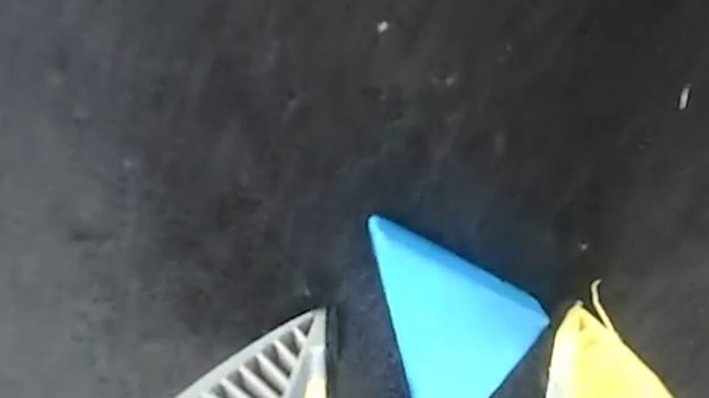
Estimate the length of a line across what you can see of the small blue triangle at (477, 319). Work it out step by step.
Real size ≈ 2.7 cm
Edge pixels: (398, 340), (538, 304)
Size in the image = √((538 - 398)² + (340 - 304)²) = 145 px
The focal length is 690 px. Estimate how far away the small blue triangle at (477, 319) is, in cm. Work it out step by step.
Depth = focal length · real size / size in the image = 690 · 2.7 / 145 = 12.8 cm
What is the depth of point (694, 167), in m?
0.118
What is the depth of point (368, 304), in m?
0.127
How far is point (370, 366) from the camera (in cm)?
13.4
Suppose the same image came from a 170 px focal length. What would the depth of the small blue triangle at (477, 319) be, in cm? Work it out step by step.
Depth = focal length · real size / size in the image = 170 · 2.7 / 145 = 3.2 cm
